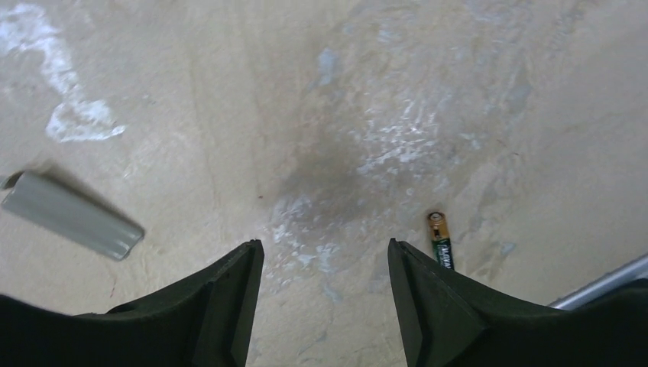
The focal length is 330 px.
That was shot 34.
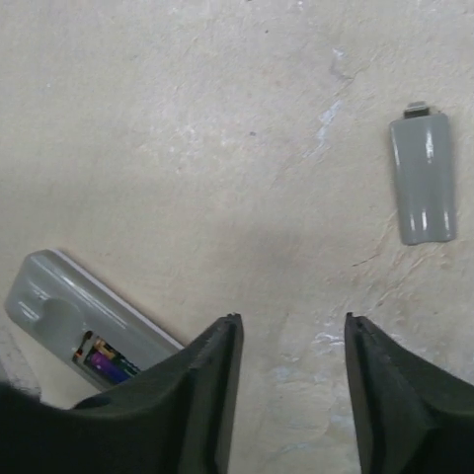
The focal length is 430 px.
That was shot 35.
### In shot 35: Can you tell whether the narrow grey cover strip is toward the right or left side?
right

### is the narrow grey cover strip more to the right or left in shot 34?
left

